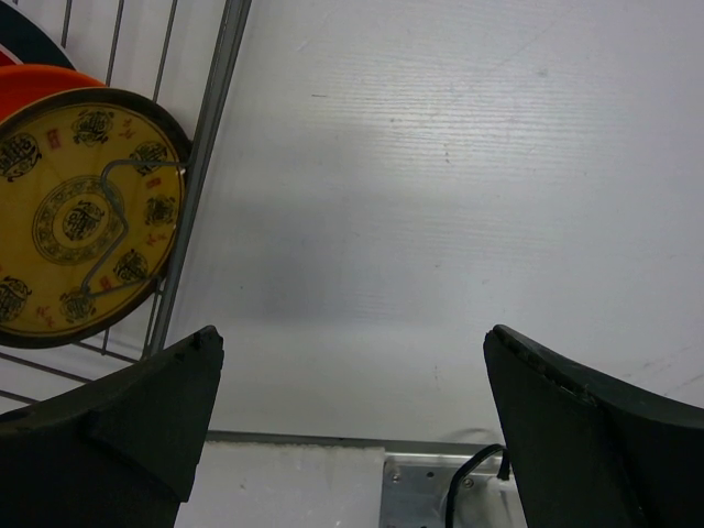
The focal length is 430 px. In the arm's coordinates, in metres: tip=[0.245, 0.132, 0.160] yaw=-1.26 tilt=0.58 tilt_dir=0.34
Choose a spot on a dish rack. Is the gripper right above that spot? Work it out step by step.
Dish rack: pixel (223, 46)
Going straight down, the gripper lands at: (357, 237)
Gap right in the image: about -0.085 m
Gap up in the image: about 0.126 m
Image right, in the arm's axes = (cos(yaw), sin(yaw)) = (cos(-1.26), sin(-1.26)) = (0.306, -0.952)
Image up, in the arm's axes = (-sin(yaw), cos(yaw)) = (0.952, 0.306)
Move = gap right * image right + gap up * image up = -0.085 * (0.306, -0.952) + 0.126 * (0.952, 0.306) = (0.094, 0.119) m
Target = tip + move = (0.245, 0.132) + (0.094, 0.119) = (0.339, 0.251) m
Distance to move = sqrt(0.094^2 + 0.119^2) = 0.152 m
Lined up (within 0.02 m)? 0.152 >= 0.02, so no
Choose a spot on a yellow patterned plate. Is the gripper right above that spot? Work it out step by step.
Yellow patterned plate: pixel (59, 215)
Going straight down, the gripper lands at: (357, 237)
Gap right in the image: about -0.155 m
Gap up in the image: about 0.030 m
Image right, in the arm's axes = (cos(yaw), sin(yaw)) = (cos(-1.26), sin(-1.26)) = (0.306, -0.952)
Image up, in the arm's axes = (-sin(yaw), cos(yaw)) = (0.952, 0.306)
Move = gap right * image right + gap up * image up = -0.155 * (0.306, -0.952) + 0.030 * (0.952, 0.306) = (-0.019, 0.157) m
Target = tip + move = (0.245, 0.132) + (-0.019, 0.157) = (0.226, 0.289) m
Distance to move = sqrt((-0.019)^2 + 0.157^2) = 0.158 m
Lined up (within 0.02 m)? 0.158 >= 0.02, so no
